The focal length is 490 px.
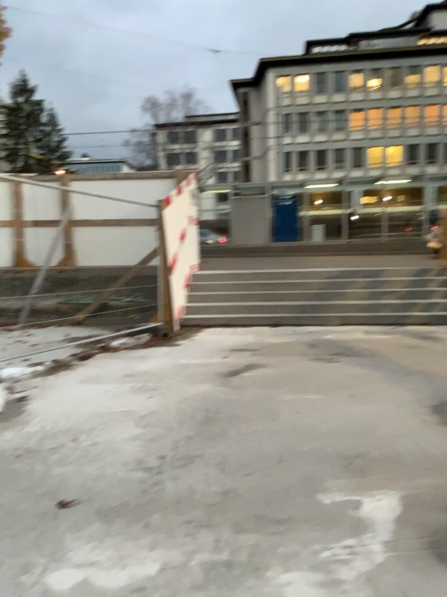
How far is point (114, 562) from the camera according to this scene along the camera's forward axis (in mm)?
2236

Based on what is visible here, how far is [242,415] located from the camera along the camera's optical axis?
3.91 meters

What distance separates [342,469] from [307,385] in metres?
1.55

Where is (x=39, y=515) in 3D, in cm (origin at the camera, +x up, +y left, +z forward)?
(-118, 97, 263)

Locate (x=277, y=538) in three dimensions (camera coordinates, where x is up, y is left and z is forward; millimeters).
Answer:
(-1182, -262, 2373)

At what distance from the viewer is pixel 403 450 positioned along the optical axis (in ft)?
10.6

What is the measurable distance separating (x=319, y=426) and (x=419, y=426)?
71 cm

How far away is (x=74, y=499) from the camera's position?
2775mm

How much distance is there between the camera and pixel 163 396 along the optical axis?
4.38m

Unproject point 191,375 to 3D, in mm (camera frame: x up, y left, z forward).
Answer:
(-837, 318, 4969)

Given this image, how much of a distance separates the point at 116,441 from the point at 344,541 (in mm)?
1779

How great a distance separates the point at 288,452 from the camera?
3.26 meters

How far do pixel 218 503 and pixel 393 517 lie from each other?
2.97 feet

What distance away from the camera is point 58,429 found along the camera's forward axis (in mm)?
3752

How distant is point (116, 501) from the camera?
2742mm

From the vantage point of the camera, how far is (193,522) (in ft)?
8.28
